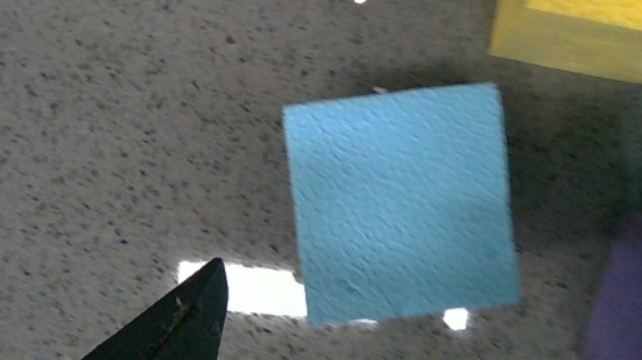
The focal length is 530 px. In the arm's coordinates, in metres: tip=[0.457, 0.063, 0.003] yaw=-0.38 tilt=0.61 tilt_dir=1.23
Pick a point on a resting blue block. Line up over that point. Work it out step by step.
Resting blue block: at (400, 174)
Spot straight below the gripper: (424, 256)
Gap right in the image ~ -0.006 m
Gap up in the image ~ 0.020 m
Image right, in the arm's axes = (cos(yaw), sin(yaw)) = (cos(-0.38), sin(-0.38)) = (0.929, -0.371)
Image up, in the arm's axes = (-sin(yaw), cos(yaw)) = (0.371, 0.929)
Move = gap right * image right + gap up * image up = -0.006 * (0.929, -0.371) + 0.020 * (0.371, 0.929) = (0.002, 0.021) m
Goal = tip + move = (0.457, 0.063) + (0.002, 0.021) = (0.459, 0.084) m
Length of the move = sqrt(0.002**2 + 0.021**2) = 0.021 m
Lined up to begin with (within 0.02 m)? 0.021 >= 0.02, so no
